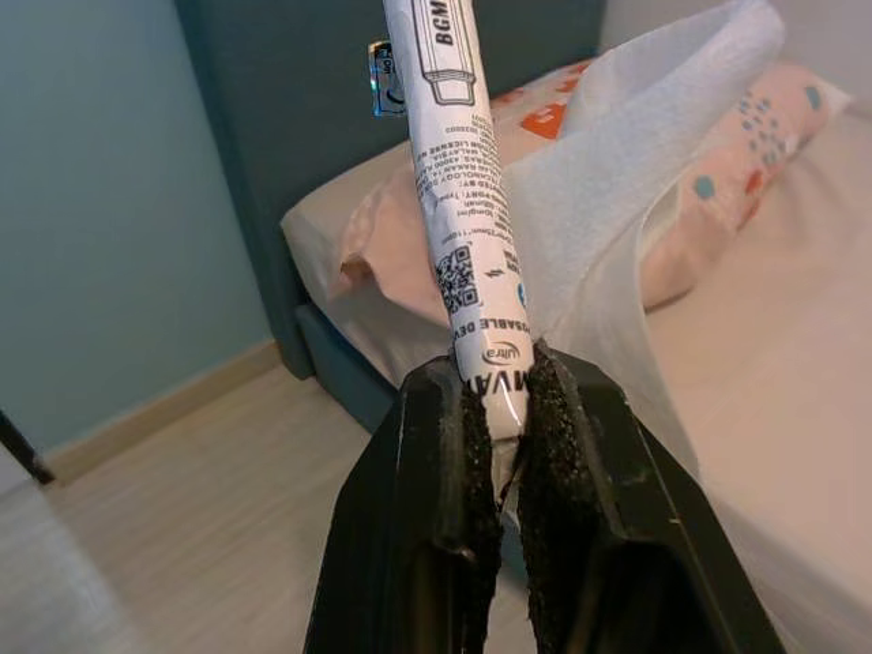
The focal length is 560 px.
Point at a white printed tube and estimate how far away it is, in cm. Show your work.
Position in the image: (454, 177)
Endpoints: (424, 223), (507, 207)
Apparent size = √((507 - 424)² + (223 - 207)²) = 85 px
Physical size ≈ 1.6 cm
Depth = focal length · physical size / apparent size = 560 · 1.6 / 85 = 10.5 cm
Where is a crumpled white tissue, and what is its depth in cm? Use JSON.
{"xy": [621, 177], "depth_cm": 11.9}
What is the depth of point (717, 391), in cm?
51.5
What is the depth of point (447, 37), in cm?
11.7
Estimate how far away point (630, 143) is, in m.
0.119
